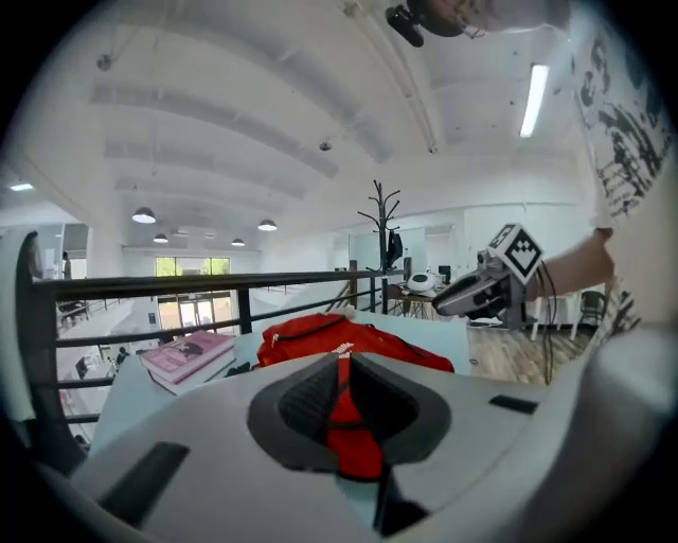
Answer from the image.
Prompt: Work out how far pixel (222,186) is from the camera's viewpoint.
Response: Approximately 151.7 inches.

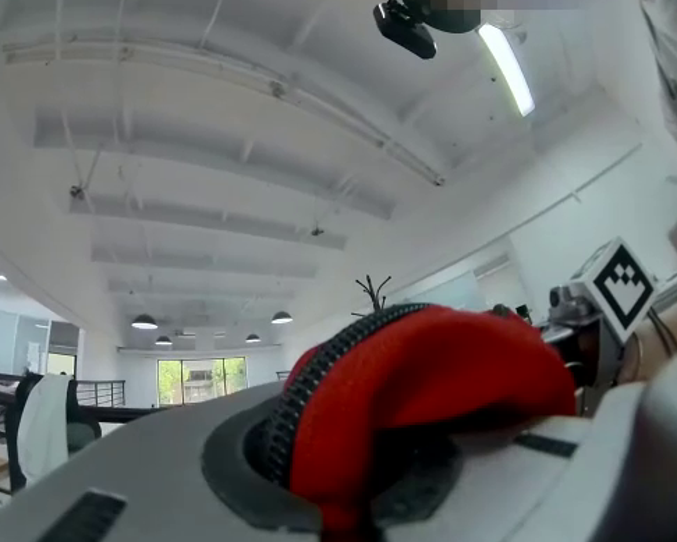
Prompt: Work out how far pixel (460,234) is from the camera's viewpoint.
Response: Approximately 125.2 inches.

